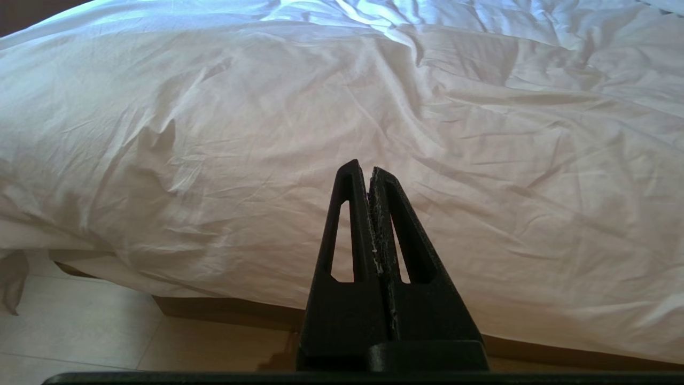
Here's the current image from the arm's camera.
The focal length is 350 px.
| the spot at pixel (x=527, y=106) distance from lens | 43.8 centimetres. |
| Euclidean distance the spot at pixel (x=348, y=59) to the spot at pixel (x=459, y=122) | 19.6 centimetres. |
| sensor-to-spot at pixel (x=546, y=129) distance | 41.9 centimetres. |
